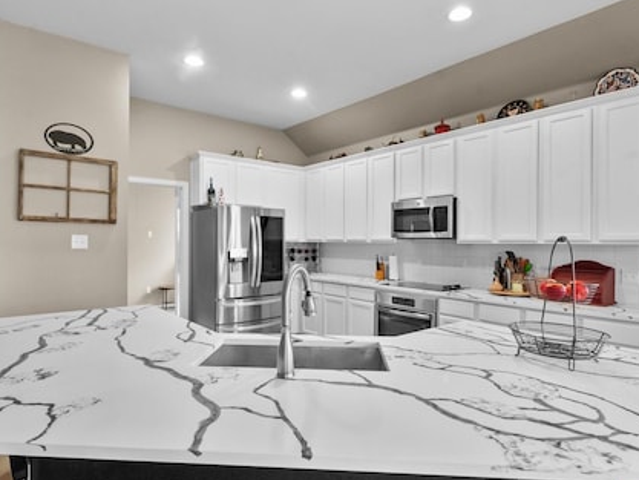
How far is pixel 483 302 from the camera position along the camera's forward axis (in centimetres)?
335

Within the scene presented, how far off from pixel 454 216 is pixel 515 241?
0.61 meters

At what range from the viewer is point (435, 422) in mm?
933

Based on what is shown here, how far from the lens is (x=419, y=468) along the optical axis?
78 centimetres

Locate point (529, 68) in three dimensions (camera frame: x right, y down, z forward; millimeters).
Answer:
(1708, -1396, 3457)

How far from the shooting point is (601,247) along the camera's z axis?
3248 millimetres

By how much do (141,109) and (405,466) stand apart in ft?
15.6

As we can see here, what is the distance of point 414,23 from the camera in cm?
307

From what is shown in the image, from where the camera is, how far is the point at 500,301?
325 cm

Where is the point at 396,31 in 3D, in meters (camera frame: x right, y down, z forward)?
(0.57, -1.56, 3.18)

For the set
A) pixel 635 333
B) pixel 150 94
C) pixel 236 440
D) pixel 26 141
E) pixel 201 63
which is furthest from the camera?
pixel 150 94

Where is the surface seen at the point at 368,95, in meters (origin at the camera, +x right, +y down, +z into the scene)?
(0.53, -1.56, 4.59)

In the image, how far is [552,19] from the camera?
2.97 m

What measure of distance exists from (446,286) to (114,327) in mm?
3019

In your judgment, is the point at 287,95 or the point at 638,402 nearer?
the point at 638,402

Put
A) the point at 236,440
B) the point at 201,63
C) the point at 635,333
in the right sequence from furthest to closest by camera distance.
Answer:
the point at 201,63
the point at 635,333
the point at 236,440

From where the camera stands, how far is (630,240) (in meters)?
2.84

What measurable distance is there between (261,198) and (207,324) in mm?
1658

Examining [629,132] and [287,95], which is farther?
[287,95]

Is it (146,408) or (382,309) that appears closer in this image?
(146,408)

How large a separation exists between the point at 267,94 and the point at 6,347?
11.7 feet

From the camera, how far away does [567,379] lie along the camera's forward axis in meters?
1.21

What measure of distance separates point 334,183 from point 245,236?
143 cm
